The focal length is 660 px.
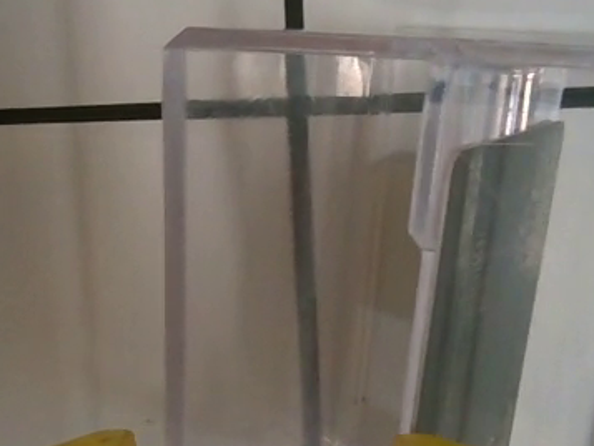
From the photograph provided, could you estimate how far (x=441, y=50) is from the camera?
0.132 metres

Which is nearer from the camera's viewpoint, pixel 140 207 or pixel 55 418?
pixel 140 207

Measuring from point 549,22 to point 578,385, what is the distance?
0.248 feet

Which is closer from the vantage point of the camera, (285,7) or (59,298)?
(285,7)

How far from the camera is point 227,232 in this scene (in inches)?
6.02

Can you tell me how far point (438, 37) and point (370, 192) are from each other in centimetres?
3.4

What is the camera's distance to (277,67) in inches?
5.53

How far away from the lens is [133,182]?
6.10 inches

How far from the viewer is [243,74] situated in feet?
0.467

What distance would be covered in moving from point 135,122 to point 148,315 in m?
0.048

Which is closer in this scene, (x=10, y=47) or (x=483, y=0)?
(x=483, y=0)

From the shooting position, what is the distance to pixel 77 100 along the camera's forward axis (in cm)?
15.3

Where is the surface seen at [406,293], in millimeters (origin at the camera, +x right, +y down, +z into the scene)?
(24, 15, 146)

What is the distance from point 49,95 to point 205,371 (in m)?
0.077

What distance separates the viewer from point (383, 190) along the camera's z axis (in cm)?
14.1

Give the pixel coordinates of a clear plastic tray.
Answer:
(223, 238)

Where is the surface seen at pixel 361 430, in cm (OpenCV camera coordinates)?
(1.5, 4.9, 15.8)

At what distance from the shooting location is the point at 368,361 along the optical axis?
0.153 metres
